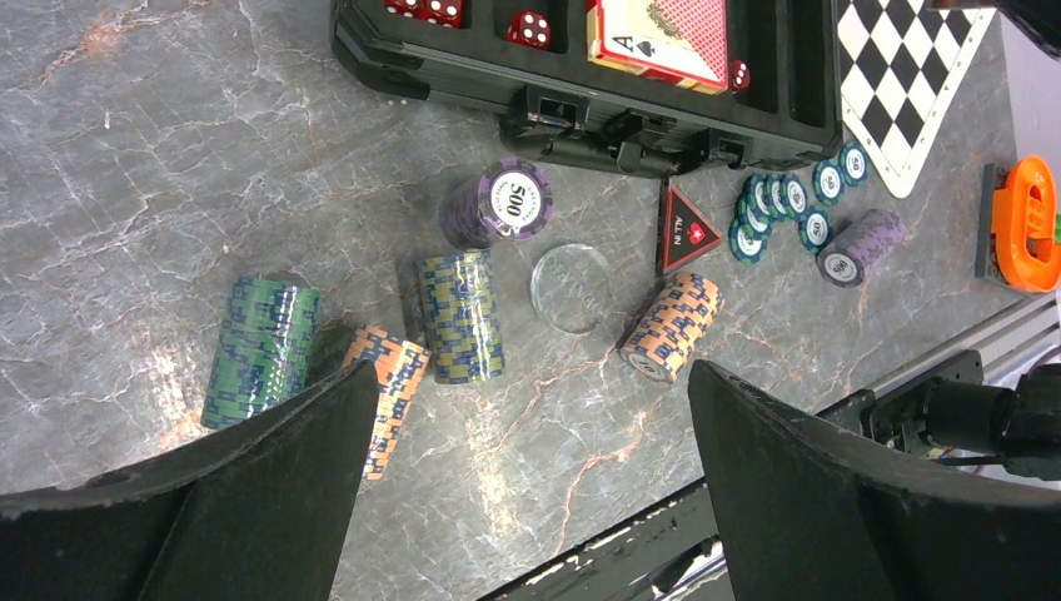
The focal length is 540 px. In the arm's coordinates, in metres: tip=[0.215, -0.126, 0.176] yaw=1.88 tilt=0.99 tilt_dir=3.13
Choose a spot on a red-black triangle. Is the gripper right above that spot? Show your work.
Red-black triangle: pixel (691, 237)
Going straight down, the gripper lands at: (418, 348)
Offset right in the image ≈ 0.203 m
Offset up in the image ≈ 0.073 m
Image right, in the arm's axes = (cos(yaw), sin(yaw)) = (cos(1.88), sin(1.88)) = (-0.304, 0.953)
Image up, in the arm's axes = (-sin(yaw), cos(yaw)) = (-0.953, -0.304)
Move = offset right × image right + offset up × image up = 0.203 × (-0.304, 0.953) + 0.073 × (-0.953, -0.304) = (-0.131, 0.171) m
Target = tip + move = (0.215, -0.126) + (-0.131, 0.171) = (0.084, 0.045) m
Length of the move = √((-0.131)² + 0.171²) = 0.215 m
Lined up (within 0.02 m)? 0.215 ≥ 0.02, so no
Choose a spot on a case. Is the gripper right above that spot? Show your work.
Case: pixel (591, 118)
Going straight down, the gripper lands at: (418, 348)
Offset right in the image ≈ 0.095 m
Offset up in the image ≈ 0.127 m
Image right, in the arm's axes = (cos(yaw), sin(yaw)) = (cos(1.88), sin(1.88)) = (-0.304, 0.953)
Image up, in the arm's axes = (-sin(yaw), cos(yaw)) = (-0.953, -0.304)
Move = offset right × image right + offset up × image up = 0.095 × (-0.304, 0.953) + 0.127 × (-0.953, -0.304) = (-0.150, 0.052) m
Target = tip + move = (0.215, -0.126) + (-0.150, 0.052) = (0.065, -0.074) m
Length of the move = √((-0.150)² + 0.052²) = 0.159 m
Lined up (within 0.02 m)? 0.159 ≥ 0.02, so no
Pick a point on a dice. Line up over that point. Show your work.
Dice: pixel (528, 28)
Going straight down, the gripper lands at: (418, 348)
Offset right in the image ≈ 0.048 m
Offset up in the image ≈ 0.160 m
Image right, in the arm's axes = (cos(yaw), sin(yaw)) = (cos(1.88), sin(1.88)) = (-0.304, 0.953)
Image up, in the arm's axes = (-sin(yaw), cos(yaw)) = (-0.953, -0.304)
Move = offset right × image right + offset up × image up = 0.048 × (-0.304, 0.953) + 0.160 × (-0.953, -0.304) = (-0.167, -0.003) m
Target = tip + move = (0.215, -0.126) + (-0.167, -0.003) = (0.048, -0.129) m
Length of the move = √((-0.167)² + (-0.003)²) = 0.167 m
Lined up before the move (within 0.02 m)? 0.167 ≥ 0.02, so no
